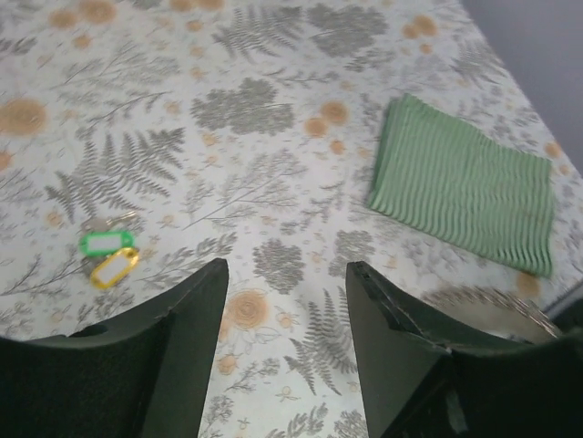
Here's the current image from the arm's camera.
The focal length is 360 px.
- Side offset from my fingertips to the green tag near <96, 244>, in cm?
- The off-center distance of the green tag near <96, 244> from the gripper centerline is 19.1 centimeters to the left.
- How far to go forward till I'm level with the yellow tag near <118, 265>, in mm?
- The approach-axis offset between the TCP and the yellow tag near <118, 265> is 110 millimeters.
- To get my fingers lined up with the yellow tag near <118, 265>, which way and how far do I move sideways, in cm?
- With respect to the gripper tips, the lateral displacement of the yellow tag near <118, 265> is 16.8 centimeters to the left.
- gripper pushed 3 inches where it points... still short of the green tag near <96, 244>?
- yes
